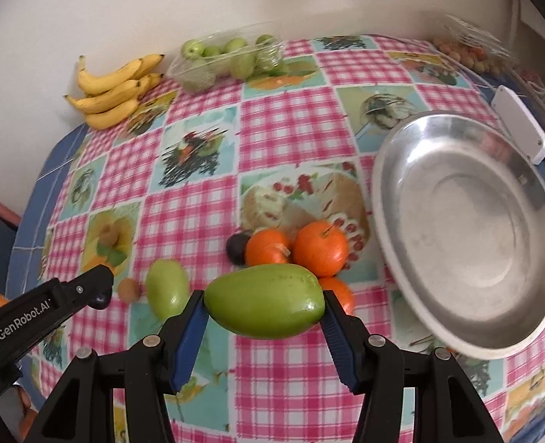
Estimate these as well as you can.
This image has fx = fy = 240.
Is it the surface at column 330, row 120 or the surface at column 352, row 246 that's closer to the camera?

the surface at column 352, row 246

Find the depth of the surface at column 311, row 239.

15.6 cm

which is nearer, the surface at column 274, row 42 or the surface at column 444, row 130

the surface at column 444, row 130

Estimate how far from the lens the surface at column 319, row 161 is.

22.1 cm

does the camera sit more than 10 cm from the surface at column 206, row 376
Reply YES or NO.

YES

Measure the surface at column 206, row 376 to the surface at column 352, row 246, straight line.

16.0 cm

